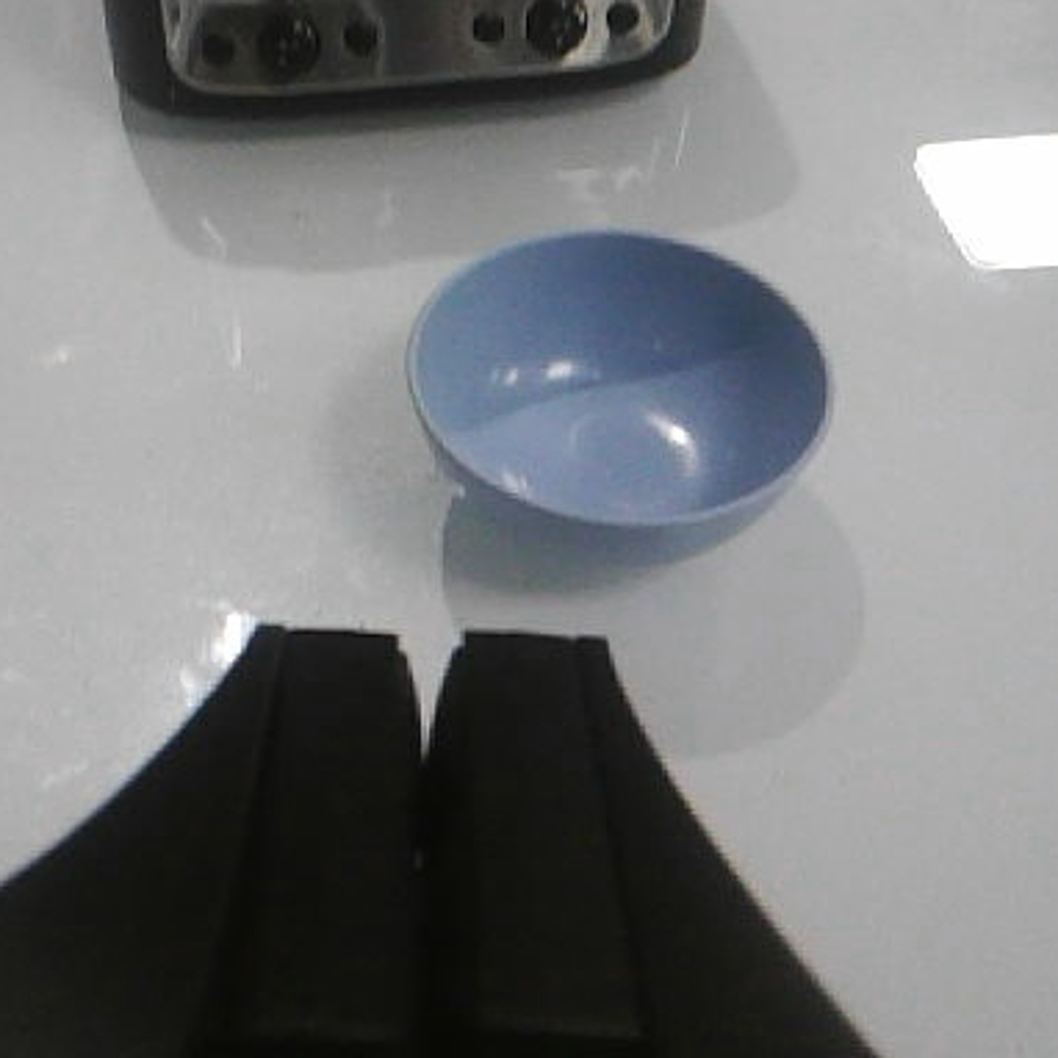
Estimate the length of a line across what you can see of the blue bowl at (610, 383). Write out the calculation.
Actual size ≈ 12.9 cm
Edge pixels: (411, 350), (824, 417)
Size in the image = √((824 - 411)² + (417 - 350)²) = 418 px
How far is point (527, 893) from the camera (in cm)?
8.1
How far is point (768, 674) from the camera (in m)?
0.409
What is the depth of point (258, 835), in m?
0.087
